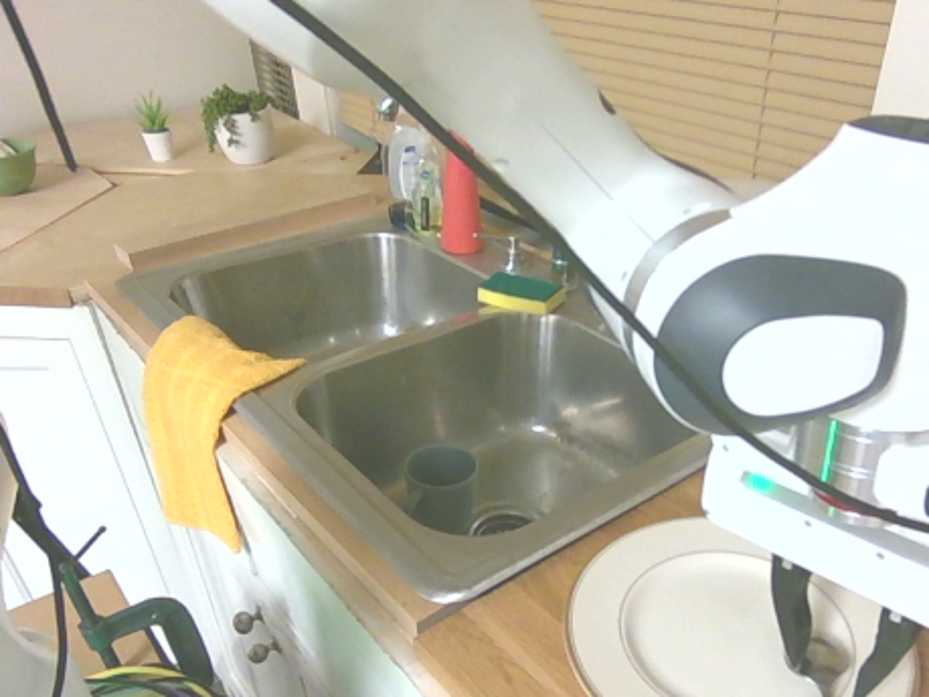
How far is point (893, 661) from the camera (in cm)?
46.6
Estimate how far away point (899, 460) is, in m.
0.380
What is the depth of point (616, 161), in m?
0.403
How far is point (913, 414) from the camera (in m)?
0.372
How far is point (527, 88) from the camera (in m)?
0.368
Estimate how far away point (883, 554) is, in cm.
43.2
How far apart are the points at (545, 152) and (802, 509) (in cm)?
24.4
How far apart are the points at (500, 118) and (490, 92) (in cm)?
1.4
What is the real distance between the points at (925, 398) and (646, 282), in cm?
14.1
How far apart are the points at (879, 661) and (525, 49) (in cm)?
38.4
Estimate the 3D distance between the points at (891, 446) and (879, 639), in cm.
14.4
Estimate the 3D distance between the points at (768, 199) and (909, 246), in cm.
6.1
